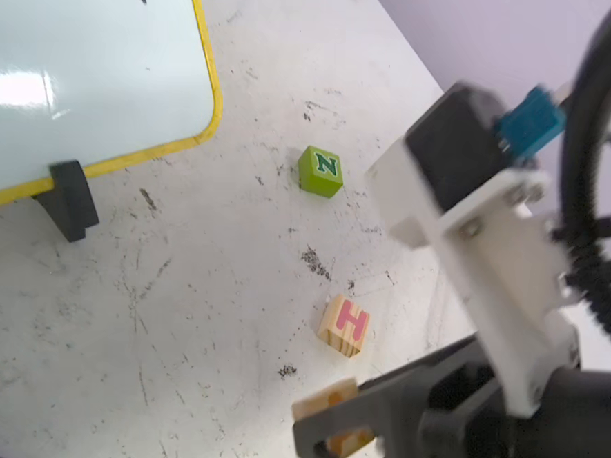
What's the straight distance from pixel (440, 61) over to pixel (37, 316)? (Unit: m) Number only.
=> 0.570
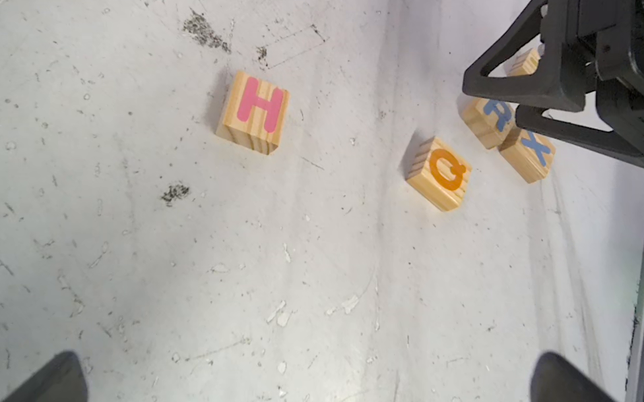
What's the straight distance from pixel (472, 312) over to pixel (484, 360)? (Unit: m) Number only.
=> 0.023
